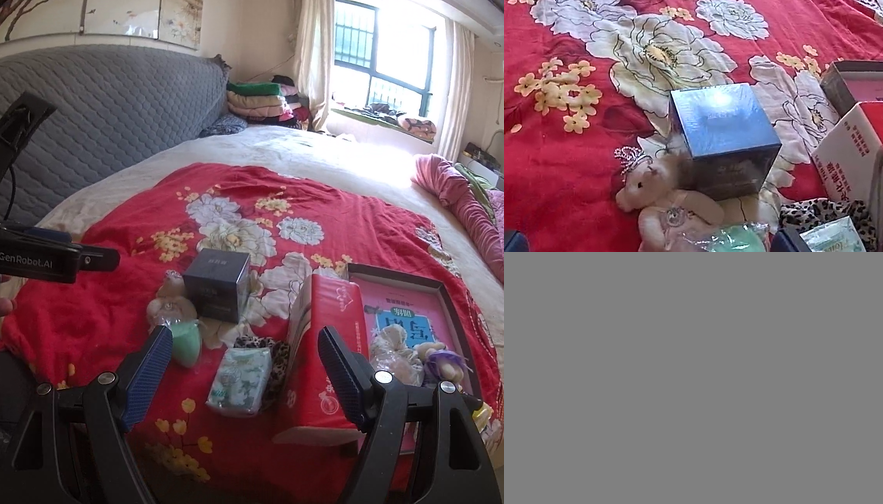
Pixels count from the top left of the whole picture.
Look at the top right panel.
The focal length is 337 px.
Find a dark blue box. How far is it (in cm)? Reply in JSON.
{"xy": [724, 136], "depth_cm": 25.2}
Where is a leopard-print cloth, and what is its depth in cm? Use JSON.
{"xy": [831, 215], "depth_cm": 26.3}
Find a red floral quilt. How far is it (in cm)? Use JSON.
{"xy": [525, 141], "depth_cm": 29.5}
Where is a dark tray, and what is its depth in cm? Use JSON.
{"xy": [864, 73], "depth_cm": 40.3}
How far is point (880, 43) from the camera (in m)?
0.47
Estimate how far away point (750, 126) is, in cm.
25.8
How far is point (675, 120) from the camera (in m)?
0.27
